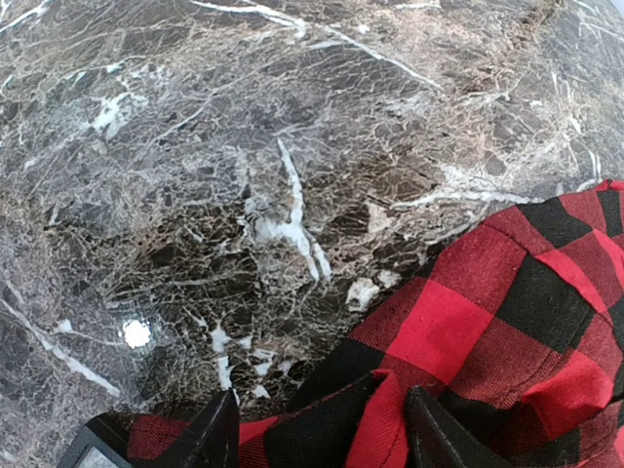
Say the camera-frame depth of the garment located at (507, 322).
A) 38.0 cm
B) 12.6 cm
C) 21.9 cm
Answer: B
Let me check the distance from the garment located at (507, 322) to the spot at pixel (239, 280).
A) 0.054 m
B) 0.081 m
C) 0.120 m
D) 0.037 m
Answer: C
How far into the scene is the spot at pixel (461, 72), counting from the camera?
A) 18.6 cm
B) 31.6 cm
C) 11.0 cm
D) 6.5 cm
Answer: A
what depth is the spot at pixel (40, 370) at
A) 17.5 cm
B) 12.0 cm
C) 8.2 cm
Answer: B
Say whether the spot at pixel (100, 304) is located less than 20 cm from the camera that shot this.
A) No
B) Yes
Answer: B
